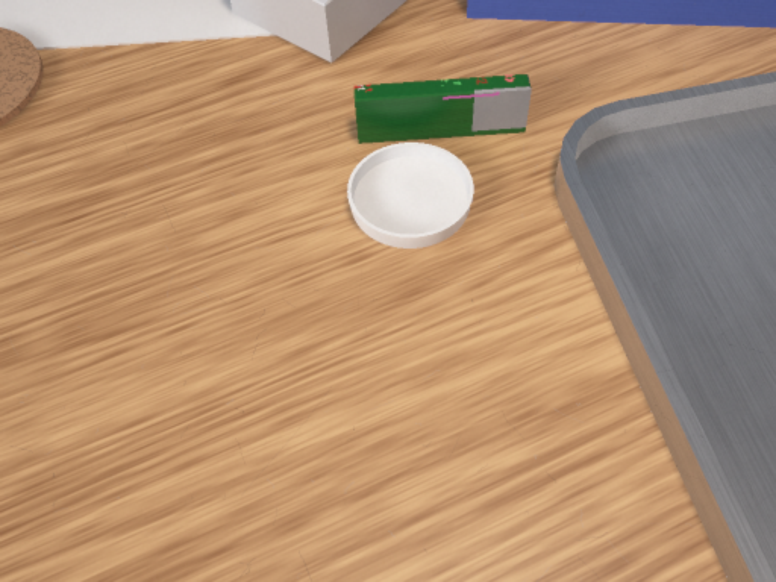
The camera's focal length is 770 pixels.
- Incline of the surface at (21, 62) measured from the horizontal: 0 degrees
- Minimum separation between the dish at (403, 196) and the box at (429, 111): 1.0 cm
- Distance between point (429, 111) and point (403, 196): 4.3 cm
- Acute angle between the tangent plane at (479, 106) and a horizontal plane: 90 degrees
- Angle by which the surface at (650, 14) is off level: 90 degrees
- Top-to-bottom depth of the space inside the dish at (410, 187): 0.7 cm
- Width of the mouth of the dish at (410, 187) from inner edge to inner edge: 5.3 cm
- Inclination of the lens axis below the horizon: 56 degrees
